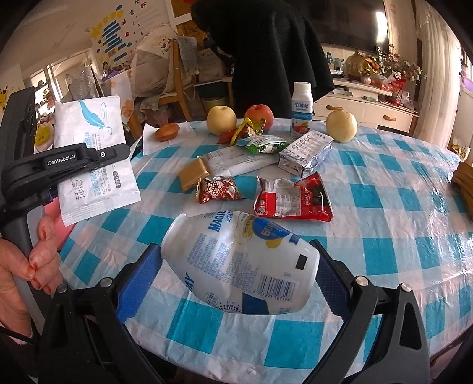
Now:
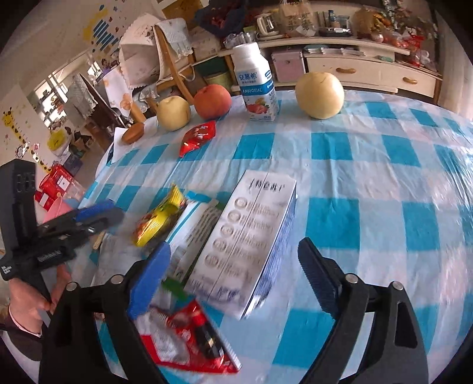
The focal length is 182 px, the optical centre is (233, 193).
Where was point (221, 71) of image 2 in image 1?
[219, 96]
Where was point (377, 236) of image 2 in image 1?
[389, 202]
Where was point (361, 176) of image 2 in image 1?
[372, 174]
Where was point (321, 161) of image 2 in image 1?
[349, 166]
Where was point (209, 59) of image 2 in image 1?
[212, 82]
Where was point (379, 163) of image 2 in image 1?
[380, 168]
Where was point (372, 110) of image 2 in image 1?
[370, 139]
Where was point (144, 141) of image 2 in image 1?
[183, 140]
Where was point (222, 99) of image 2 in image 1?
[269, 117]
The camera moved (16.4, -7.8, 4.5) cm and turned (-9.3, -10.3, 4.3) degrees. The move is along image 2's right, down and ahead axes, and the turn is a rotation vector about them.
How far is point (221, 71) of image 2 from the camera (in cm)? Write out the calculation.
Same point in image 1: (219, 96)
Lens distortion: too large to triangulate
Depth: about 125.2 cm
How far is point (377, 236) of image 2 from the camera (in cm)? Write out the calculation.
Same point in image 1: (389, 202)
Lens distortion: too large to triangulate
Depth: about 12.7 cm
